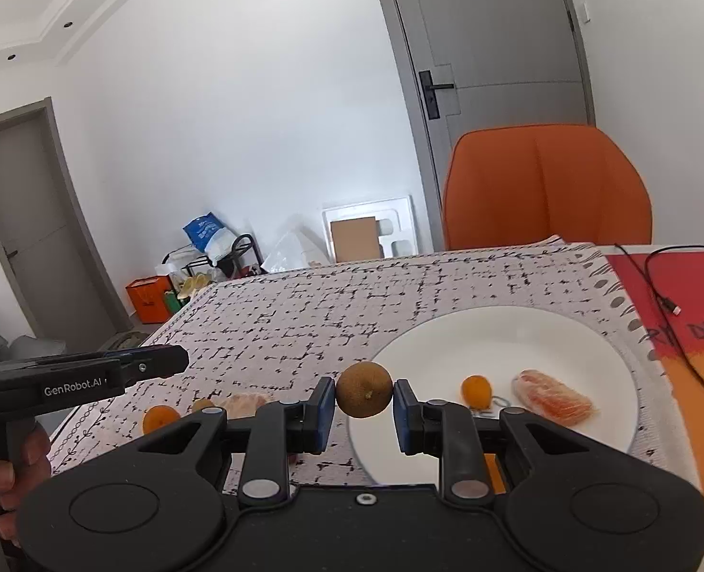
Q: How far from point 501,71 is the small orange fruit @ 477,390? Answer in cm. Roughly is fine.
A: 150
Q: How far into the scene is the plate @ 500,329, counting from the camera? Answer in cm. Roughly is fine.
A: 28
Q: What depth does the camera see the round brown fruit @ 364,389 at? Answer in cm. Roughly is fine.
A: 12
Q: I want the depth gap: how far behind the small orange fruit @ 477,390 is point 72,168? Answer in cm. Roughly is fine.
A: 173
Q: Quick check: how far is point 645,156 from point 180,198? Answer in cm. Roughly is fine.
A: 233
